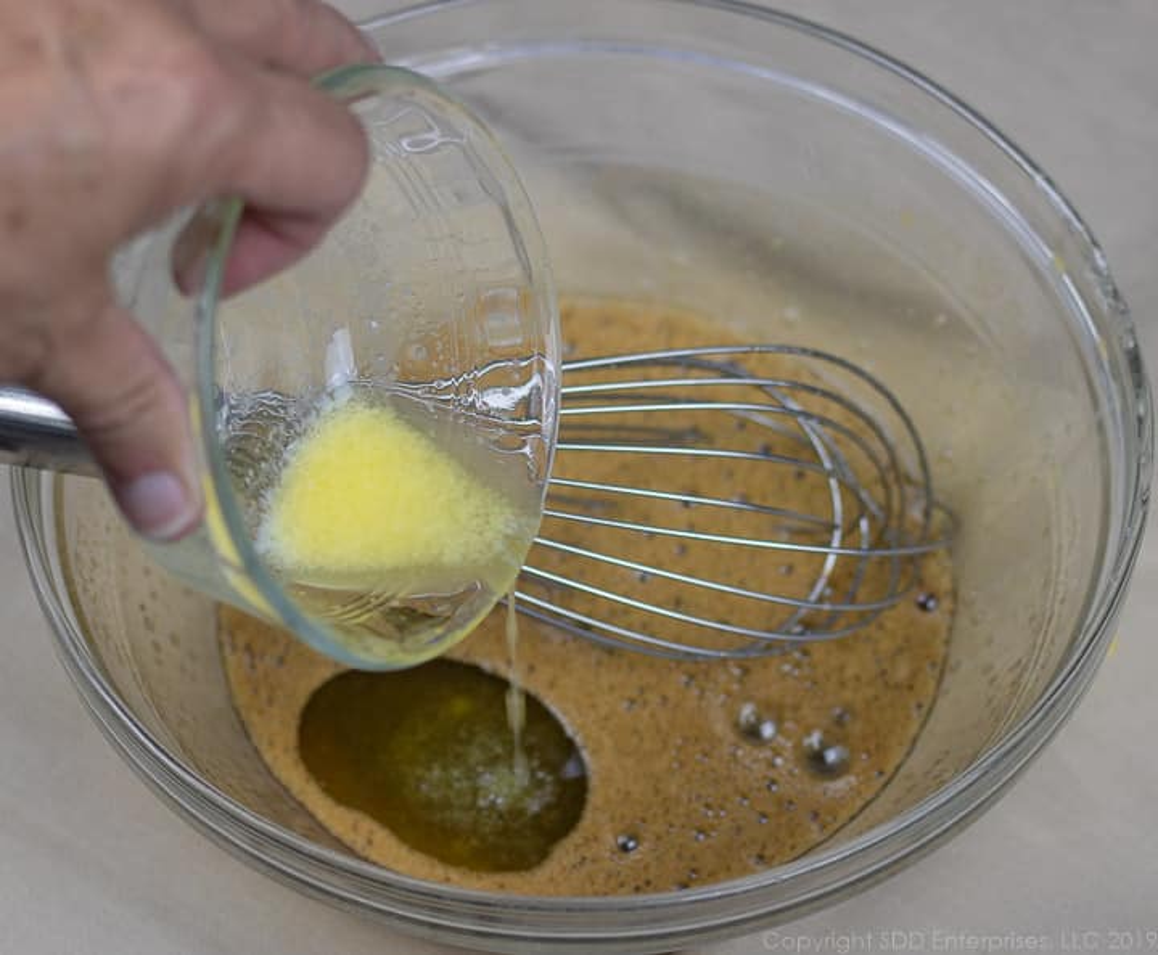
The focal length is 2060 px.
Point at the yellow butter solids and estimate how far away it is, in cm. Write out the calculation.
Location: (378, 502)
Opposite edges: (279, 486), (517, 521)
Size in the image = √((517 − 279)² + (521 − 486)²) = 241 px
Actual size ≈ 4.2 cm
Depth = focal length × actual size ÷ size in the image = 2060 × 4.2 ÷ 241 = 35.9 cm
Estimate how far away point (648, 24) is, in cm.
49.1
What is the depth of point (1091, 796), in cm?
43.3
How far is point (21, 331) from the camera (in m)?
0.282
